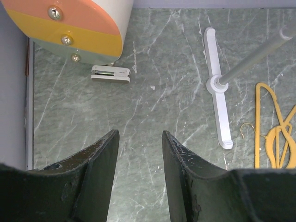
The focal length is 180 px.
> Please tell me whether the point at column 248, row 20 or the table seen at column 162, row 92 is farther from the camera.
That would be the point at column 248, row 20.
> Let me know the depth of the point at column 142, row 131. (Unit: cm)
It's about 49.7 centimetres away.
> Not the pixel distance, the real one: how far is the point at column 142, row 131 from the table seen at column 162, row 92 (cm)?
Straight line: 12.7 centimetres.
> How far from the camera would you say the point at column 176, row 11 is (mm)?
Maybe 593 millimetres.
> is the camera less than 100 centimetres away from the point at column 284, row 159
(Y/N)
Y
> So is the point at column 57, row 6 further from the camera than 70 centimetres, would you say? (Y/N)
N
